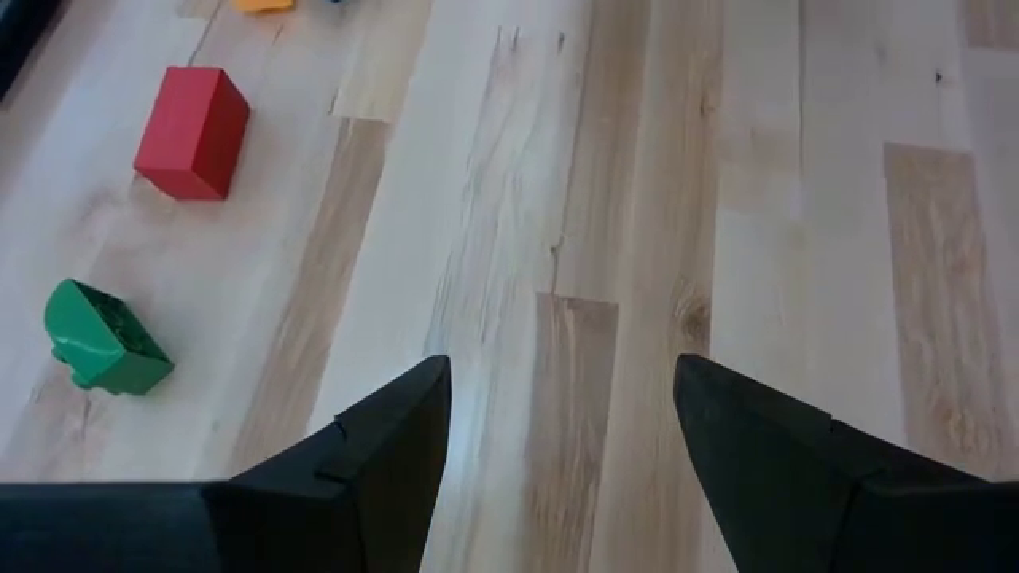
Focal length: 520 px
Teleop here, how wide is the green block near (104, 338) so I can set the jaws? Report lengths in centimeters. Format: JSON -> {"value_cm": 3.6}
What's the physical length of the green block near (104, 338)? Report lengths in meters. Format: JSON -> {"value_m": 0.056}
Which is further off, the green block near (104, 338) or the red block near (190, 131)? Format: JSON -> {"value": "red block"}
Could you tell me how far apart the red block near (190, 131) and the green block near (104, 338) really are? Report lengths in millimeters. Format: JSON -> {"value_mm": 104}
